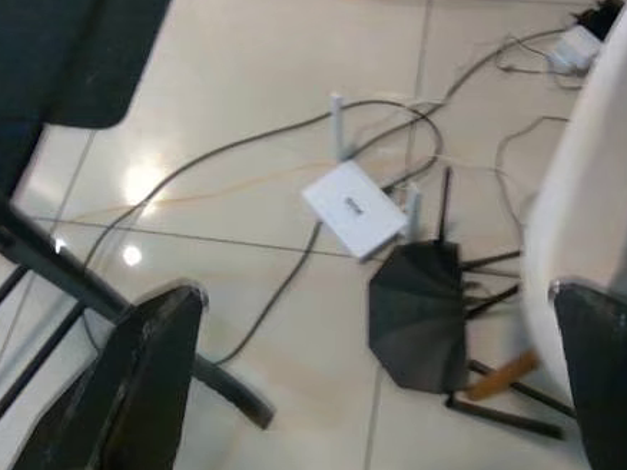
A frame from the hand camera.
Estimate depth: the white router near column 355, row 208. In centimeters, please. Close to 93.8 centimeters.
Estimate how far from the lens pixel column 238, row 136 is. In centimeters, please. The camera is 105.7 centimeters from pixel column 238, row 136.
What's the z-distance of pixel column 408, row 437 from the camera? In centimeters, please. Roughly 81.1 centimeters from the viewpoint.
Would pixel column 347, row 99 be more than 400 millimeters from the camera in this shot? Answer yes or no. yes
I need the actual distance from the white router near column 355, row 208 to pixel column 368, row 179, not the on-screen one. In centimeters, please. 5.6 centimeters or so.
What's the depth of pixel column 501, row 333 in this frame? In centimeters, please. About 85.6 centimeters from the camera.
